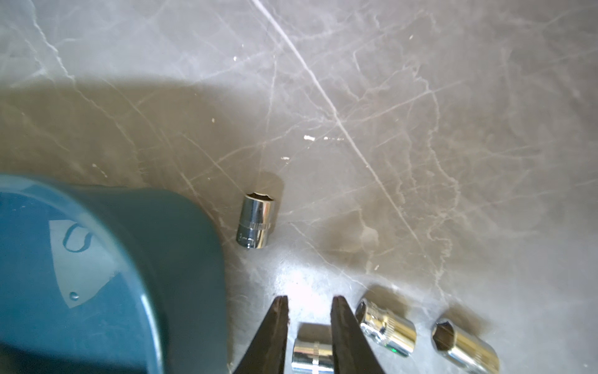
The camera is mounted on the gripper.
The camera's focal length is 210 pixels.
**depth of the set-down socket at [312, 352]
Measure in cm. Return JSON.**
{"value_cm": 12.5}

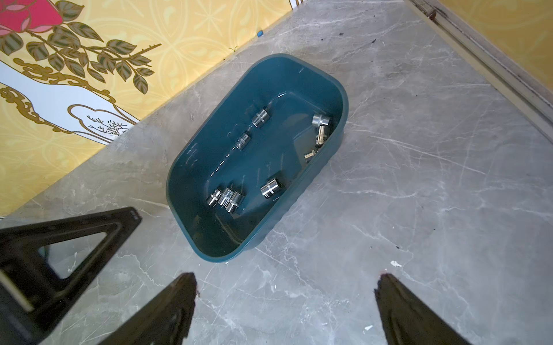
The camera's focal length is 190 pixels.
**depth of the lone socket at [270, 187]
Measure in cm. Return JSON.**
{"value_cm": 27.9}

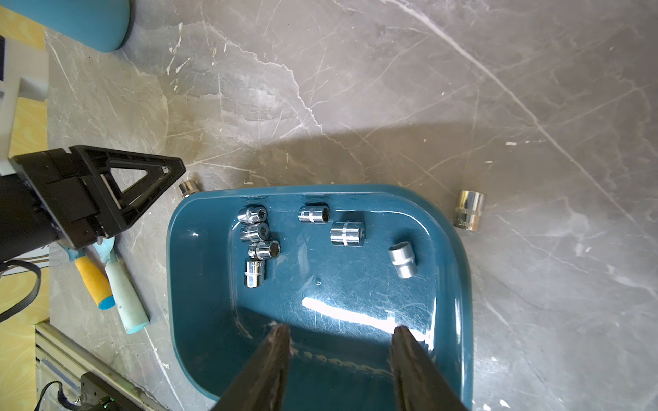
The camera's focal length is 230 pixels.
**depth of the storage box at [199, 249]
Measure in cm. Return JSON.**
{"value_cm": 23.3}

